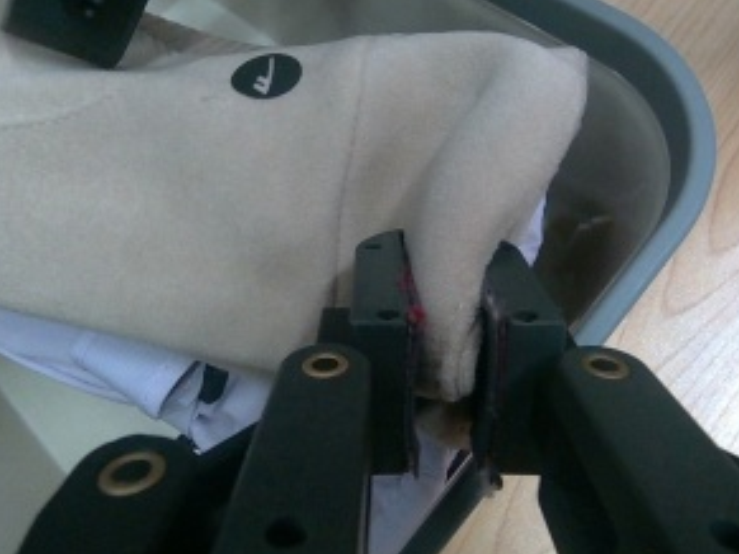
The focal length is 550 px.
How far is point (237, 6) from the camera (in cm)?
24.2
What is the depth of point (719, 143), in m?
0.20
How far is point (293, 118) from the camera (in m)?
0.11
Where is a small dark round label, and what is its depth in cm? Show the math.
Pixel: (267, 77)
Edge pixels: (234, 76), (300, 76)
Size in pixels = 300 - 234 = 66 px
Physical size ≈ 1.4 cm
Depth = focal length · physical size / size in pixels = 550 · 1.4 / 66 = 11.7 cm
